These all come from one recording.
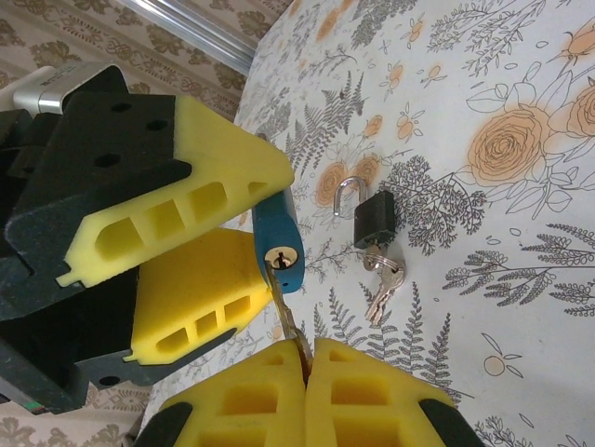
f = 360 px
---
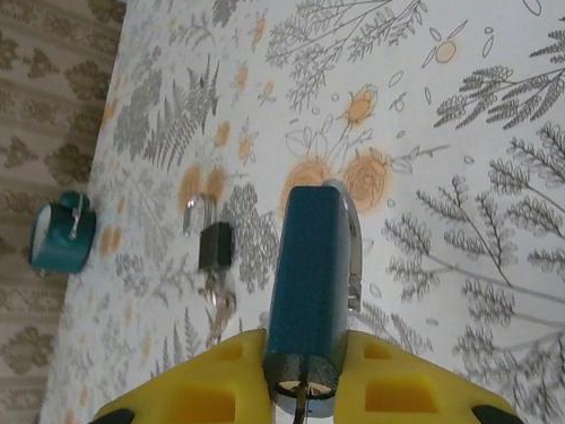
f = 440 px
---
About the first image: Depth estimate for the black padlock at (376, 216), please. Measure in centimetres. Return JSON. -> {"value_cm": 22.4}
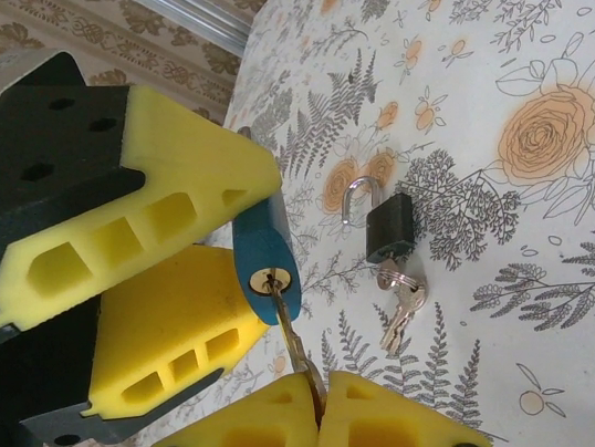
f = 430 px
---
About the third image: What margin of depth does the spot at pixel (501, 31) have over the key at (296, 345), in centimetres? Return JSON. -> {"value_cm": 11.4}
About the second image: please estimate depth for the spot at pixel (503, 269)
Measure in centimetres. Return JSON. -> {"value_cm": 14.2}
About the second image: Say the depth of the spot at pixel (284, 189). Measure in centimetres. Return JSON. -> {"value_cm": 24.9}
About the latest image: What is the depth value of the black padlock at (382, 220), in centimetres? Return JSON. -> {"value_cm": 22.8}
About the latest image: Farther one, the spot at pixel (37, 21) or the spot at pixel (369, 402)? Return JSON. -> {"value": "spot at pixel (37, 21)"}
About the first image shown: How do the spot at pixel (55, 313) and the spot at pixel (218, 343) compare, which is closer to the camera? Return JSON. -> {"value": "spot at pixel (55, 313)"}
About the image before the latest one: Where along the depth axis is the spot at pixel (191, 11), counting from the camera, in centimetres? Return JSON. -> {"value_cm": 43.1}
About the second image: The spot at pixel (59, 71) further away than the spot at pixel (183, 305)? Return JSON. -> {"value": true}
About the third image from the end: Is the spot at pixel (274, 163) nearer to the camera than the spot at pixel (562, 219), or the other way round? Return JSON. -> {"value": "spot at pixel (274, 163)"}
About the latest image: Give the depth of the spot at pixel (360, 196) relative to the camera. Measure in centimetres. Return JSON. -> {"value_cm": 27.6}
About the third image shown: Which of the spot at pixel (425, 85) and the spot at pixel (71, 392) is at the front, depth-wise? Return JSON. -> {"value": "spot at pixel (71, 392)"}
